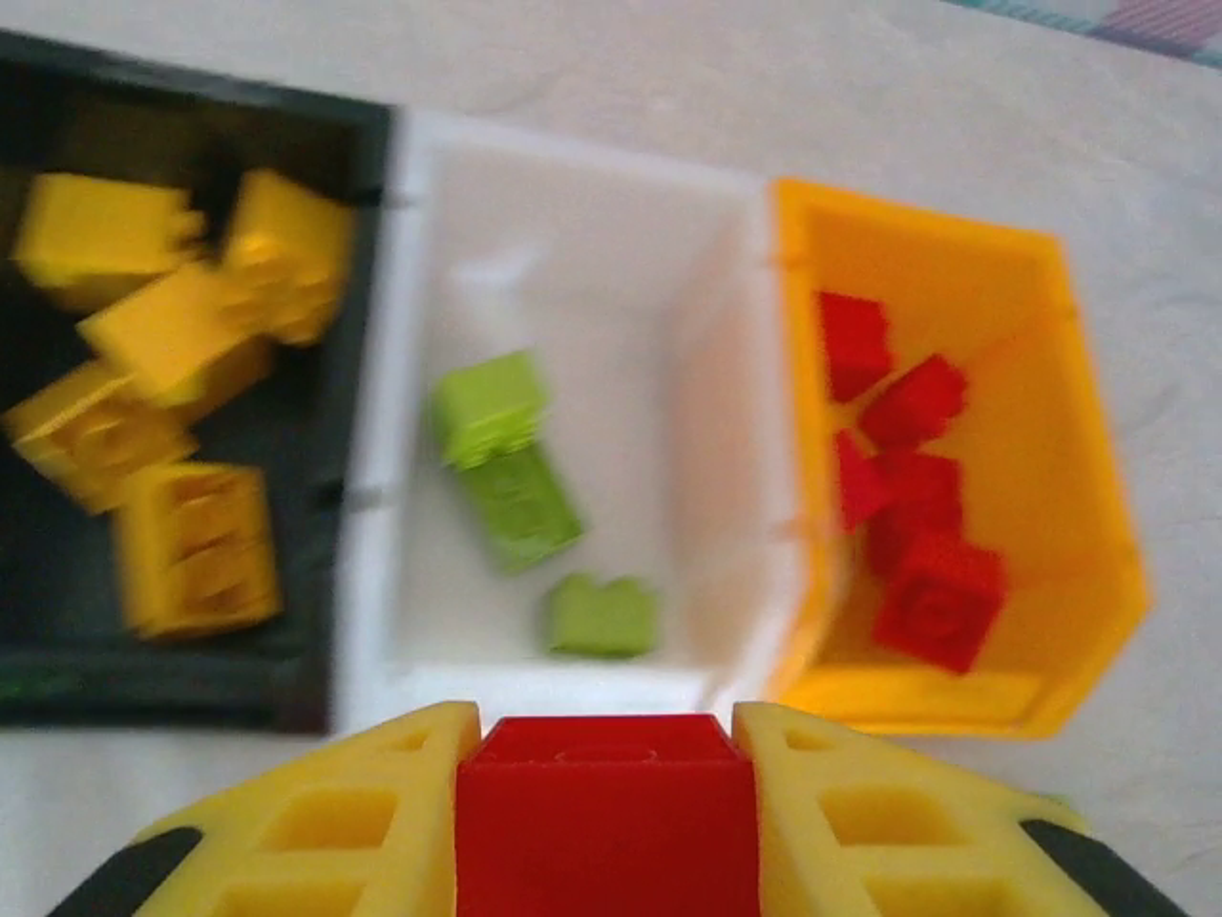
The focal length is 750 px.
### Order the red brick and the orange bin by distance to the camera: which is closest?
The red brick

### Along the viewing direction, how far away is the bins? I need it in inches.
9.5 inches

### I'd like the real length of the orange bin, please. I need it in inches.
7.1 inches

